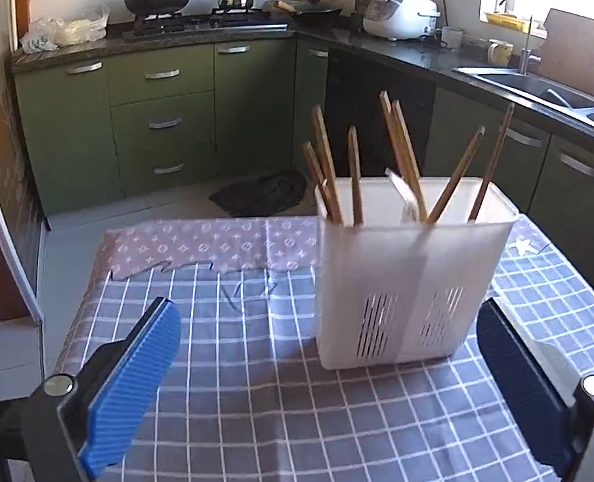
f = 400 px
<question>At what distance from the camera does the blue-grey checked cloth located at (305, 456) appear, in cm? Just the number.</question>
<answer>27.7</answer>
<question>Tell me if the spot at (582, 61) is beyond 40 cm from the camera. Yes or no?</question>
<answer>yes</answer>
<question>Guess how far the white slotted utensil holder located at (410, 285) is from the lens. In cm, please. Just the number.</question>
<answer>28.4</answer>
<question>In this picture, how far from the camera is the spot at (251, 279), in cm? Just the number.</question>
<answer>44.1</answer>
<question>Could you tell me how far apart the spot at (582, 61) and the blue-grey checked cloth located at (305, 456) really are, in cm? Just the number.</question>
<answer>143.1</answer>
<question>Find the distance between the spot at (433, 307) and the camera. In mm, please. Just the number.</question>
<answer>303</answer>
